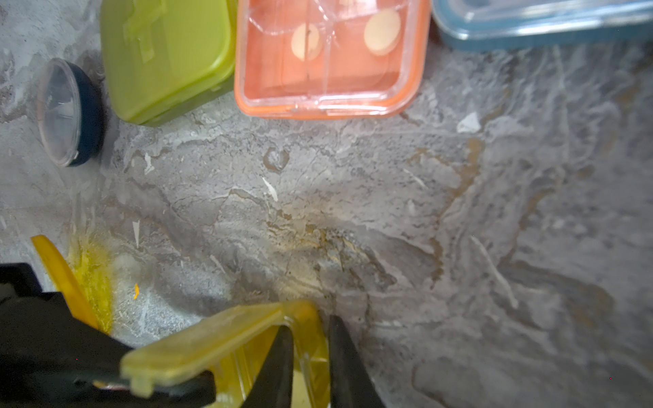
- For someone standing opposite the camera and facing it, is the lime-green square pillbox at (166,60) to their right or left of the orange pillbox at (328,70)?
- right
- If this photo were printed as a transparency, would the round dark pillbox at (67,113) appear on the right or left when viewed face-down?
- right
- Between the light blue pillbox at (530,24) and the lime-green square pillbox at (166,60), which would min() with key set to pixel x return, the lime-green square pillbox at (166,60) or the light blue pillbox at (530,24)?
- the lime-green square pillbox
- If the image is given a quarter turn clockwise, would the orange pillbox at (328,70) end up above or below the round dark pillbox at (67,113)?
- below
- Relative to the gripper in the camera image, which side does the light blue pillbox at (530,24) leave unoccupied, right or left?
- left
